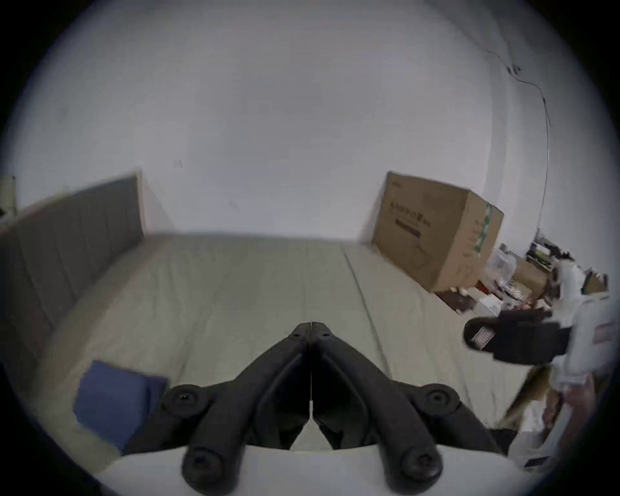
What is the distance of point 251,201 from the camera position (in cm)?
97.1

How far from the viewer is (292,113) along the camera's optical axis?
804mm

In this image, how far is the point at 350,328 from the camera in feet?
1.639

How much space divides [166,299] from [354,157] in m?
1.142

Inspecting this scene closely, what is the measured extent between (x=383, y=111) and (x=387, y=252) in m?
0.910

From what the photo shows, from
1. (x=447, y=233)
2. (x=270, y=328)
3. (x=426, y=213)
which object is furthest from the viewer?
(x=426, y=213)

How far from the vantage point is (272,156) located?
0.889 metres

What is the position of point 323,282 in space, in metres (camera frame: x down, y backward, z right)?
(0.130, -0.708, 0.050)

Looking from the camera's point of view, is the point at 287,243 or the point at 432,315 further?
the point at 287,243

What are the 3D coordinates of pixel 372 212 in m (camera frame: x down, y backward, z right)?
(-0.247, -1.176, 0.415)

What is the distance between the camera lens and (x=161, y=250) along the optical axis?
2.368 feet

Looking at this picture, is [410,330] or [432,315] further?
[432,315]

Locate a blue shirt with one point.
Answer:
[114,401]

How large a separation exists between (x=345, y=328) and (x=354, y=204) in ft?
2.719

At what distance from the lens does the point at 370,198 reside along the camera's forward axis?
44.42 inches

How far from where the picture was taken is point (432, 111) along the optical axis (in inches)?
35.48

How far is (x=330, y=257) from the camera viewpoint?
934 mm

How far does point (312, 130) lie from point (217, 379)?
1.110 metres
